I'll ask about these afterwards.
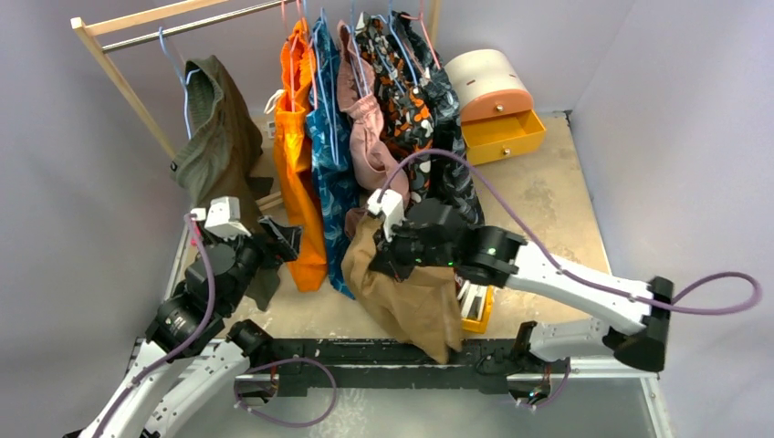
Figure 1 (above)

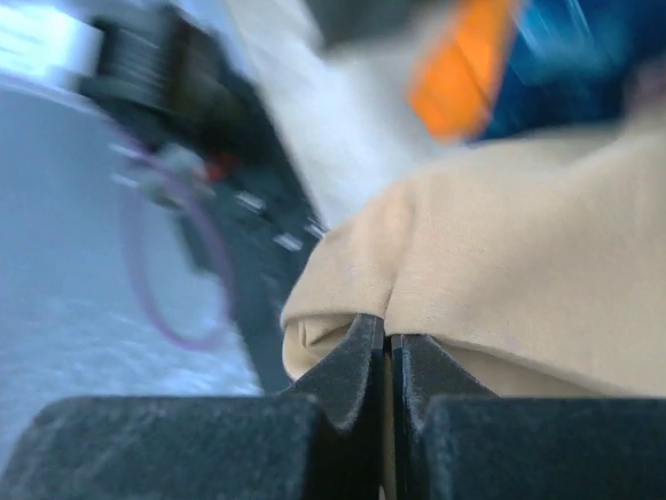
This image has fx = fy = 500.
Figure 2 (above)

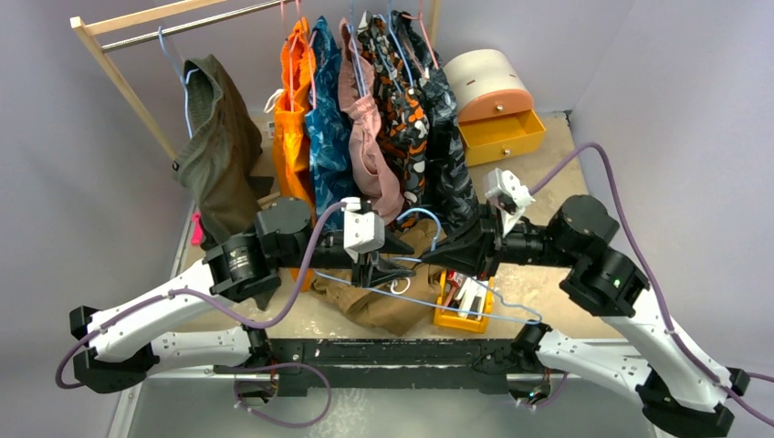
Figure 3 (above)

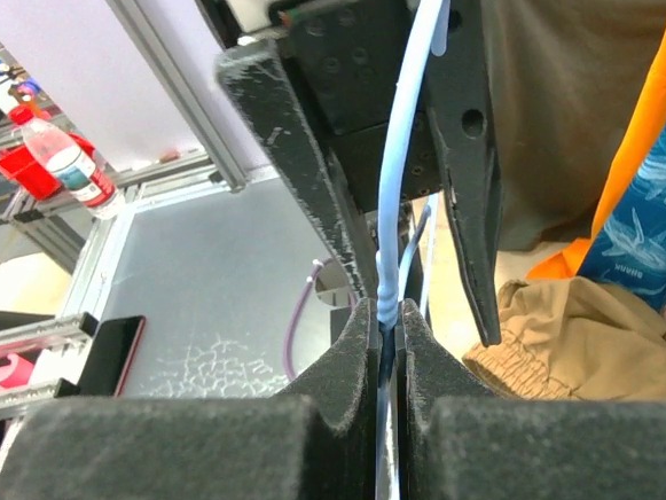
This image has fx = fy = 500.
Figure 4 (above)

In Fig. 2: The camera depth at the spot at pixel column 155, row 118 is 36.7 centimeters.
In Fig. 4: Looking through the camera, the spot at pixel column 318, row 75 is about 16.4 centimeters away.
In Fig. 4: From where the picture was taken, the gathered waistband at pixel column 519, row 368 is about 42.2 centimeters away.
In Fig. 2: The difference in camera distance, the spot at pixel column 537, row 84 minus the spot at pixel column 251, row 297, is -18.7 centimeters.
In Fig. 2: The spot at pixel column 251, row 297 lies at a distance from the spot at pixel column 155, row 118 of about 16.1 centimeters.
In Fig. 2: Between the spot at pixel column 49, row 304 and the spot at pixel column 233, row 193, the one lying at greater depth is the spot at pixel column 49, row 304.
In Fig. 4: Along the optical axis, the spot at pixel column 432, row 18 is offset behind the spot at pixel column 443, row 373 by 3.8 centimeters.
